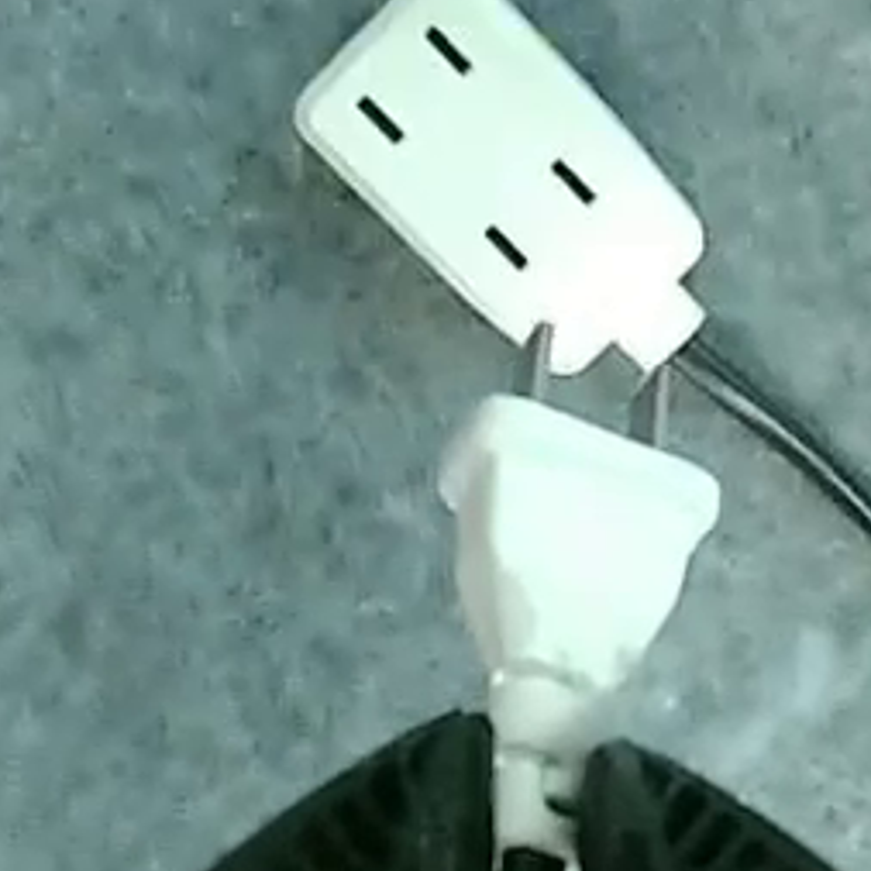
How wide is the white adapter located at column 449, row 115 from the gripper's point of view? Somewhere near 2.9 centimetres.
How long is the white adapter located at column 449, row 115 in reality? Maybe 5.6 centimetres.
